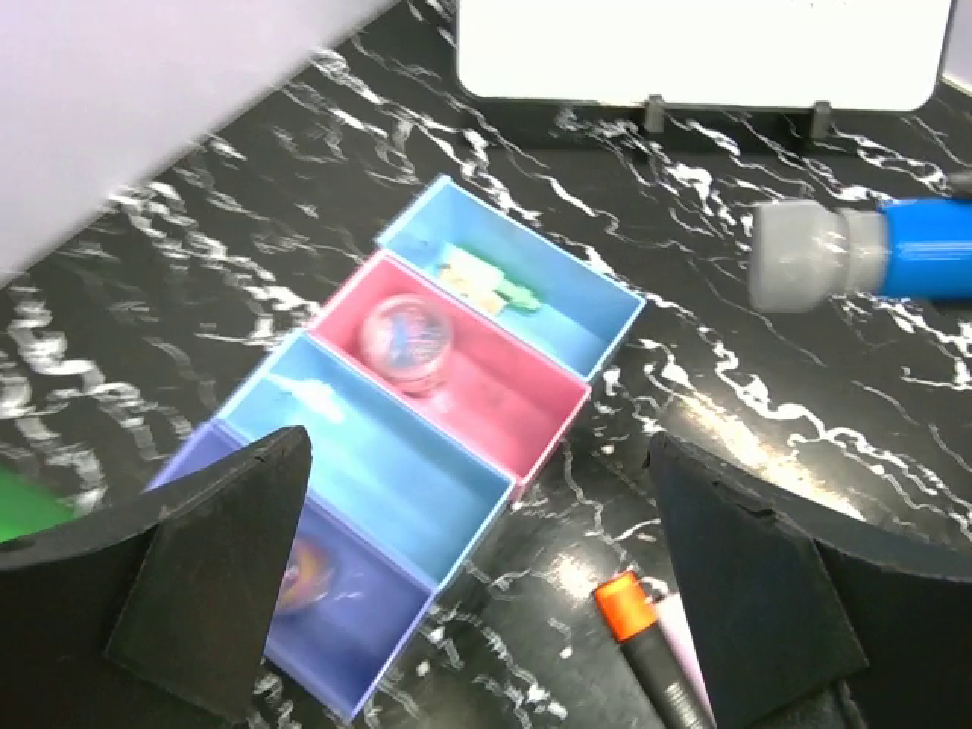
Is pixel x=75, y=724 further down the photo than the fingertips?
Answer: Yep.
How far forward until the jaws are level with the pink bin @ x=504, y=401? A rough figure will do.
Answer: Still 18 centimeters.
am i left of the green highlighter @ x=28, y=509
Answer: nope
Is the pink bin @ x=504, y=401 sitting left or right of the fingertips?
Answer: Right for the pink bin @ x=504, y=401.
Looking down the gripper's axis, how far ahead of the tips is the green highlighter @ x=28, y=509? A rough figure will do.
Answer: It's 10 centimeters.
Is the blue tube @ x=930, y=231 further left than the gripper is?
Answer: nope
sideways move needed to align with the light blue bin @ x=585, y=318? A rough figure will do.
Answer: Estimate: 7 centimeters to the right.
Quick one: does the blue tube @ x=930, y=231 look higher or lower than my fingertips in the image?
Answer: The blue tube @ x=930, y=231 is higher in the image.
